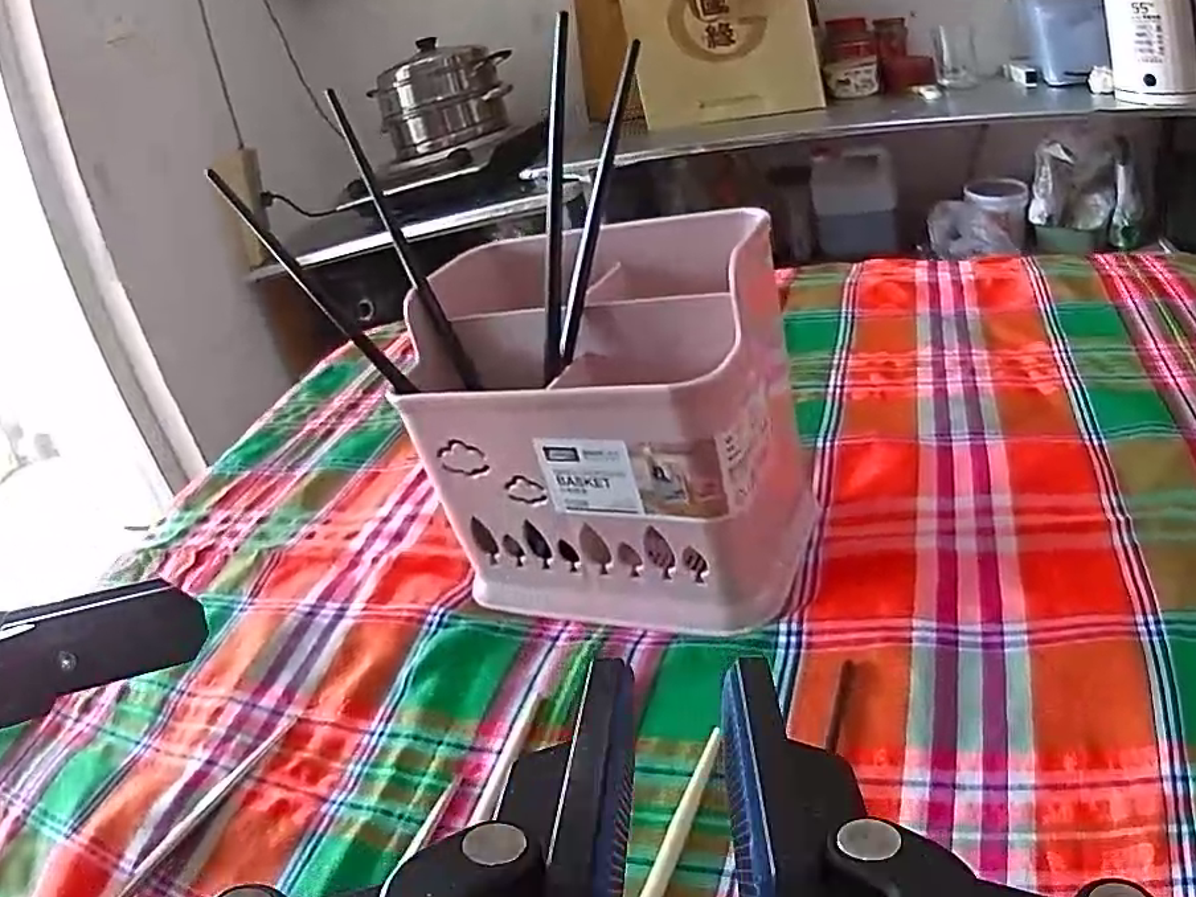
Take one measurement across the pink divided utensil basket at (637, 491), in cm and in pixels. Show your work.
Physical span ≈ 15.0 cm
Edges: (427, 469), (791, 408)
Span in pixels = √((791 − 427)² + (469 − 408)²) = 369 px
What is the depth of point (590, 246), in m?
0.298
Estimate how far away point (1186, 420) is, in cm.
35.5
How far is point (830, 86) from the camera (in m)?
1.300
